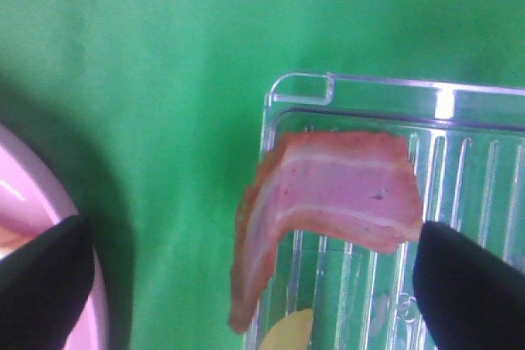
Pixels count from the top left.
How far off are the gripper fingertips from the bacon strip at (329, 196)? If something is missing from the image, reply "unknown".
Approximately 3.0 inches.
